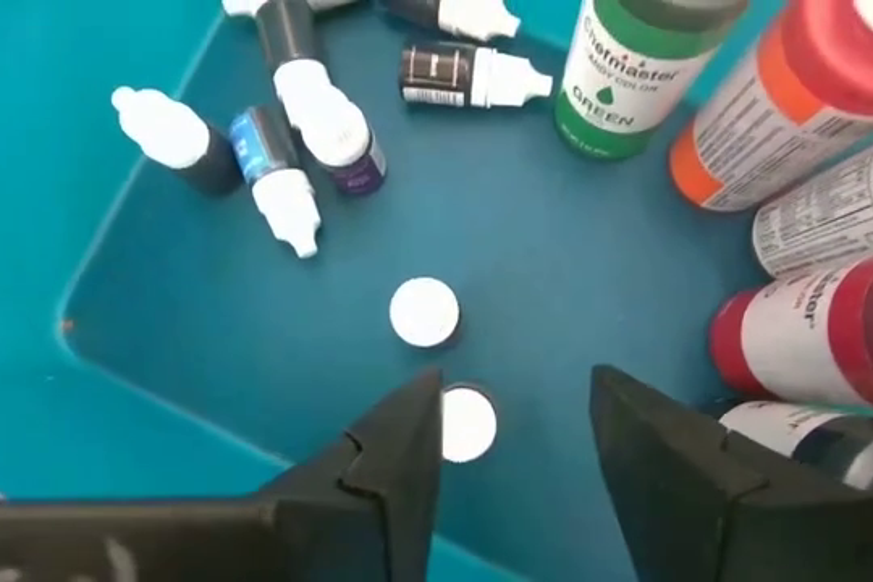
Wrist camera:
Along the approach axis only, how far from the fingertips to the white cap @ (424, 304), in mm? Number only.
21
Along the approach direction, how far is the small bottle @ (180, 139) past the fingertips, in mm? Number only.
54
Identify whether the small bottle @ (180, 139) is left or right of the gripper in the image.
left
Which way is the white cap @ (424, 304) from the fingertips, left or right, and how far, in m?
left: 0.021
